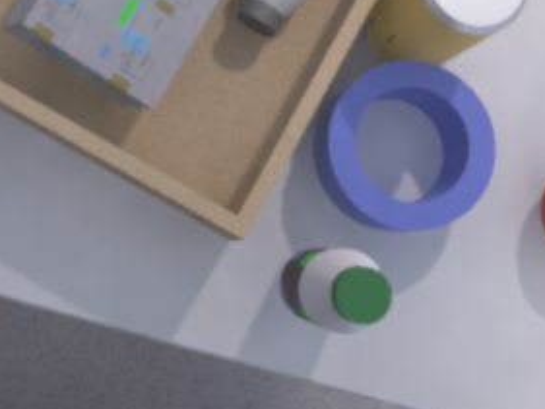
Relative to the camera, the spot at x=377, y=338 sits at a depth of fifty-eight centimetres.
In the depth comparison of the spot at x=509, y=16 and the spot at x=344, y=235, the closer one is the spot at x=509, y=16.
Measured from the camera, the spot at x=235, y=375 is one hundred forty-one centimetres away.
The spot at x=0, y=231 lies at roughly fifty-five centimetres from the camera.
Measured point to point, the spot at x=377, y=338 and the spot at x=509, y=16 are twenty-three centimetres apart.
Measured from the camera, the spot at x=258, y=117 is fifty-seven centimetres away.
